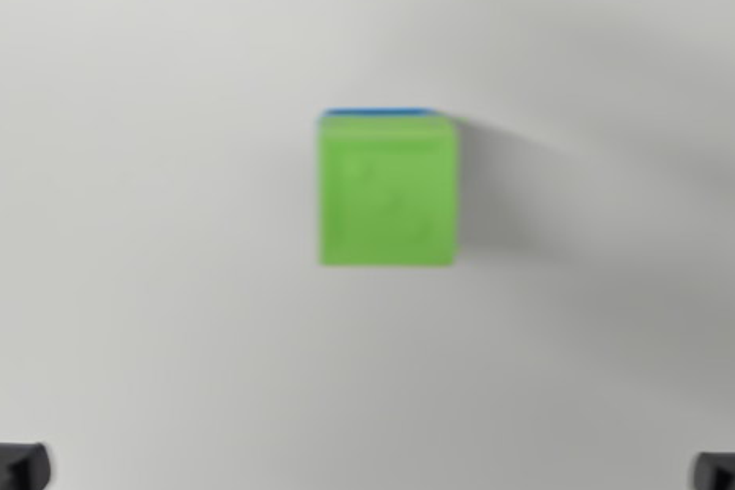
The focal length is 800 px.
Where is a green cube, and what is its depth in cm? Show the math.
Location: (388, 160)
Endpoints: (320, 187), (456, 187)
Span in the image = 456 − 320 = 136 px
Real span ≈ 5.2 cm
Depth = focal length × real span / span in the image = 800 × 5.2 / 136 = 30.6 cm
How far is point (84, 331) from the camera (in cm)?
43.2
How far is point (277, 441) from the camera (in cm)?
45.0
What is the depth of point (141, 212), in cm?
41.3
